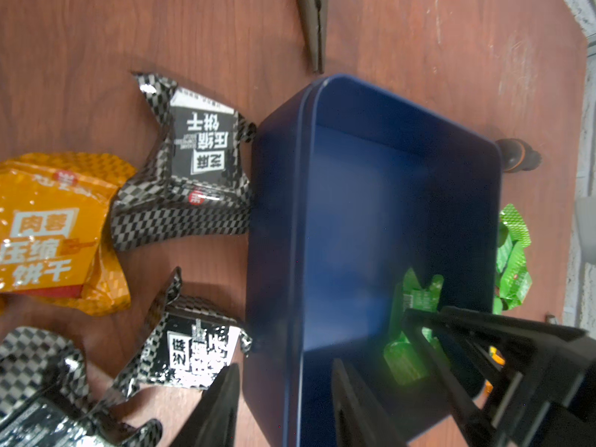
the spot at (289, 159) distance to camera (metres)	0.113
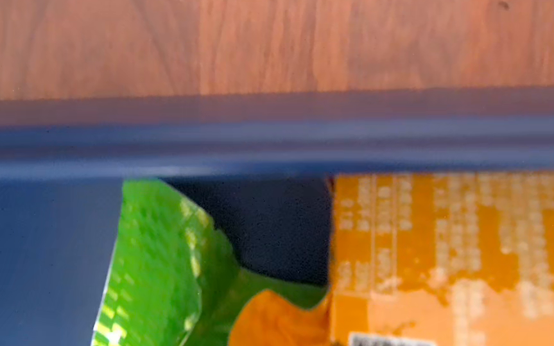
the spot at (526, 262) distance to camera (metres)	0.068
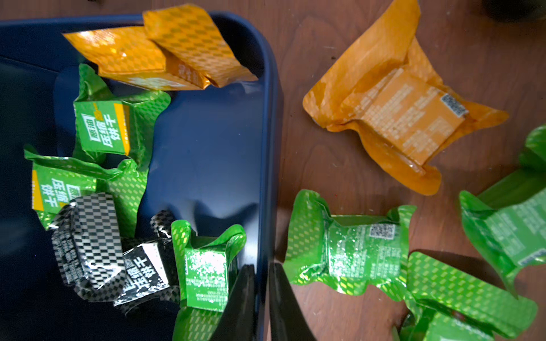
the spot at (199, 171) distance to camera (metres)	0.139
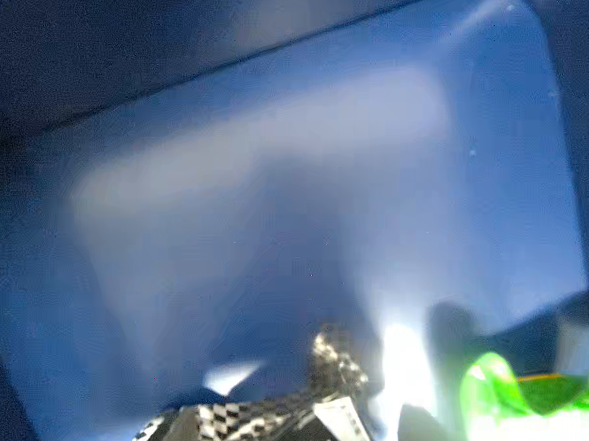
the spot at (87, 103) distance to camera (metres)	0.090
